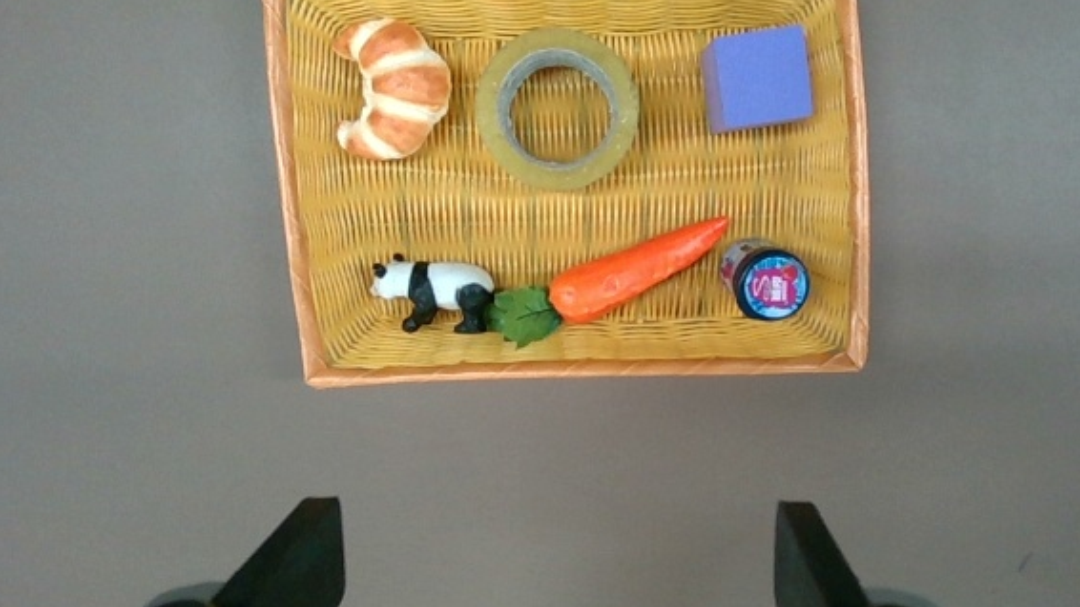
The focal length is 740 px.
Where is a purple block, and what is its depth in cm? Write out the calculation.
Pixel: (758, 77)
Opposite edges: (750, 31), (763, 125)
Size in pixels = sqrt((763 - 750)^2 + (125 - 31)^2) = 95 px
Physical size ≈ 6.2 cm
Depth = focal length * physical size / size in pixels = 740 * 6.2 / 95 = 48.3 cm
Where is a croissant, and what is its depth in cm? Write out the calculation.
Pixel: (405, 77)
Opposite edges: (392, 19), (395, 156)
Size in pixels = sqrt((395 - 392)^2 + (156 - 19)^2) = 137 px
Physical size ≈ 9.4 cm
Depth = focal length * physical size / size in pixels = 740 * 9.4 / 137 = 50.8 cm
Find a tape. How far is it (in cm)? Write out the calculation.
Pixel: (542, 48)
Opposite edges: (500, 50), (615, 165)
Size in pixels = sqrt((615 - 500)^2 + (165 - 50)^2) = 163 px
Physical size ≈ 11.0 cm
Depth = focal length * physical size / size in pixels = 740 * 11.0 / 163 = 49.9 cm
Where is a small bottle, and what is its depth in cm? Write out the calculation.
Pixel: (766, 277)
Opposite edges: (735, 296), (799, 258)
Size in pixels = sqrt((799 - 735)^2 + (296 - 258)^2) = 74 px
Physical size ≈ 4.8 cm
Depth = focal length * physical size / size in pixels = 740 * 4.8 / 74 = 48.0 cm
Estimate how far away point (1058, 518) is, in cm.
59.2
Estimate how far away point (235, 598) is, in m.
0.115
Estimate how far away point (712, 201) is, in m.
0.560
